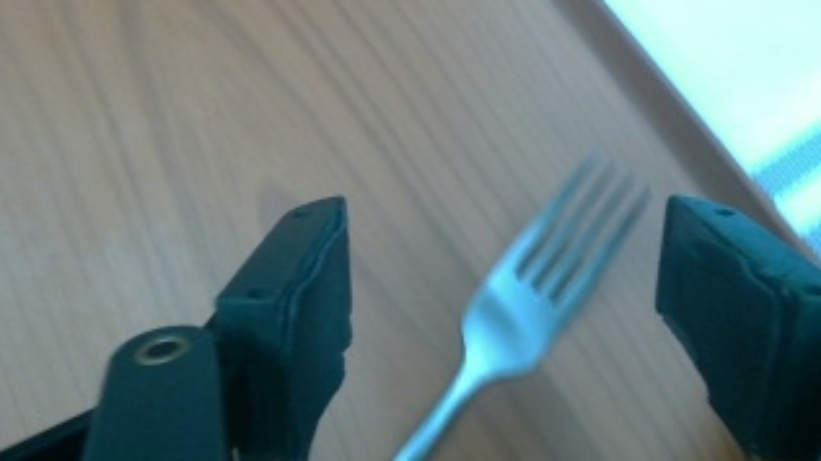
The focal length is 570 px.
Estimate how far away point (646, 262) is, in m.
0.162
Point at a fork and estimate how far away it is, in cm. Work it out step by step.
Position in the image: (534, 291)
Edges: (464, 322), (529, 370)
Span in the image = sqrt((529 - 464)^2 + (370 - 322)^2) = 81 px
Physical span ≈ 2.2 cm
Distance from the camera = focal length * physical span / span in the image = 570 * 2.2 / 81 = 15.5 cm
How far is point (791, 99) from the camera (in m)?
0.182
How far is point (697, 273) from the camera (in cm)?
8.9
